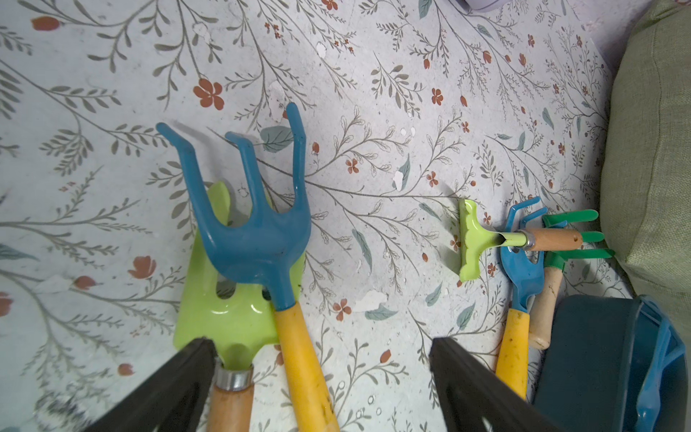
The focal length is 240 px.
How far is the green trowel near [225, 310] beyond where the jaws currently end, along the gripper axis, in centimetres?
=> 3 centimetres
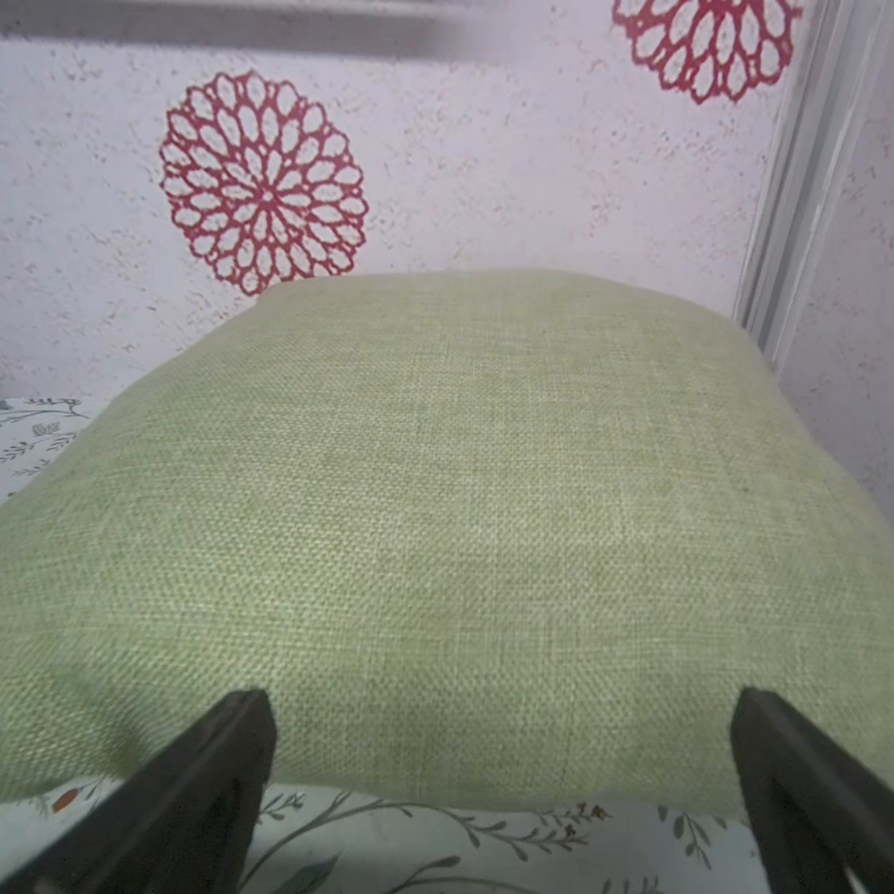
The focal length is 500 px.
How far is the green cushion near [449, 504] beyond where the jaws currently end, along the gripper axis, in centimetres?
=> 8 centimetres
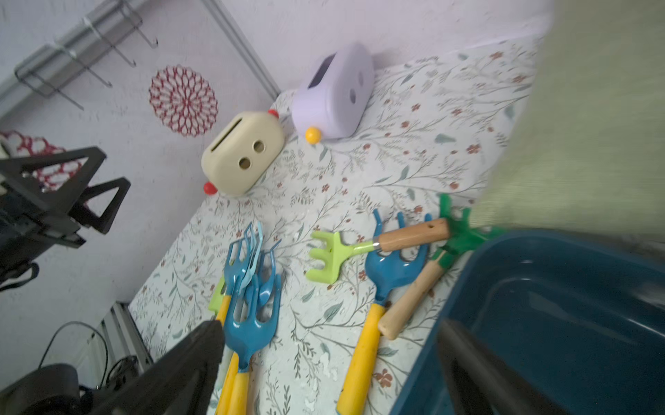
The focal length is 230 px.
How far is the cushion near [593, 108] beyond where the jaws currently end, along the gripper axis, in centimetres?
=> 12 centimetres
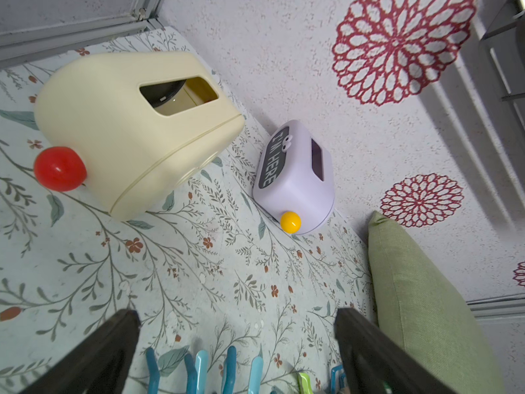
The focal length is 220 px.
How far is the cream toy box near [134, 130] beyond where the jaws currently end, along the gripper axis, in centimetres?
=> 10 centimetres
